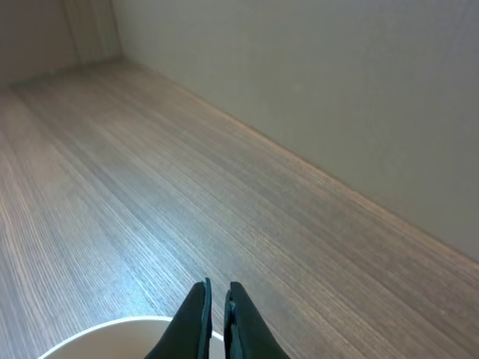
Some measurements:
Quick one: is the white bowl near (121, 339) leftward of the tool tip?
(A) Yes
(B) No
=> A
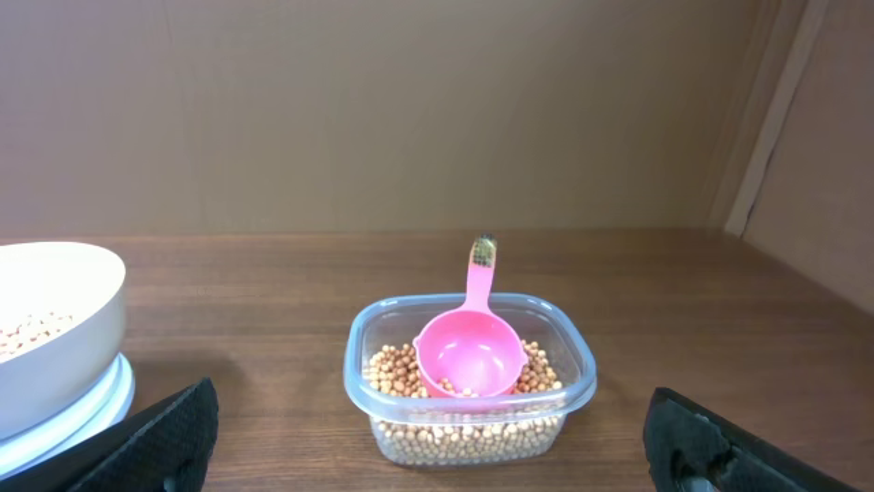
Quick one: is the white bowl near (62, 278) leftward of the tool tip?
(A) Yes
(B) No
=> A
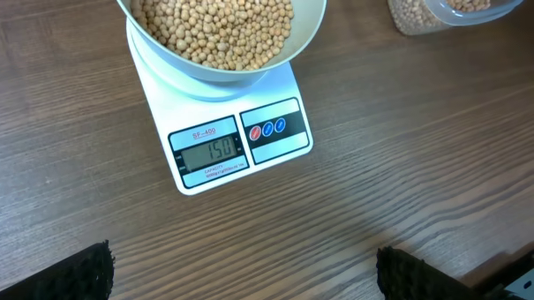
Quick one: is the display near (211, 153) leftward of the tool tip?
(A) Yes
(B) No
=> A
